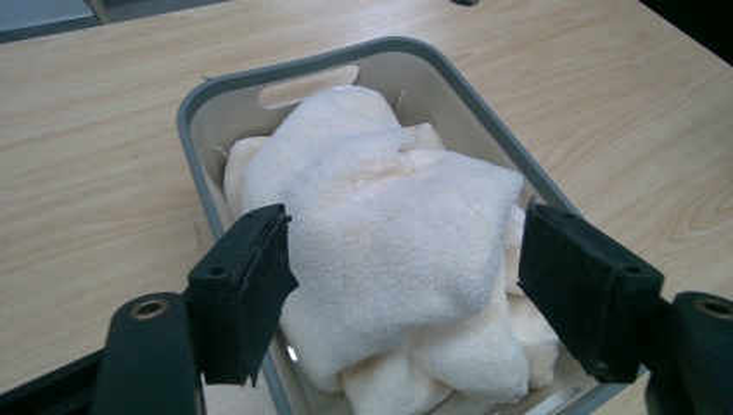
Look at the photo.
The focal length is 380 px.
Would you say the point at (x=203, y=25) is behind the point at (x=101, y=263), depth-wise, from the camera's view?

Yes

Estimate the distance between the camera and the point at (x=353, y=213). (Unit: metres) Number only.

0.190

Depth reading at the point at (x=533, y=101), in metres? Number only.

0.404

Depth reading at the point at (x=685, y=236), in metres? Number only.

0.334

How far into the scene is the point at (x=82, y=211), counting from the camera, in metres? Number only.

0.284

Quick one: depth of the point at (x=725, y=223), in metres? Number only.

0.346

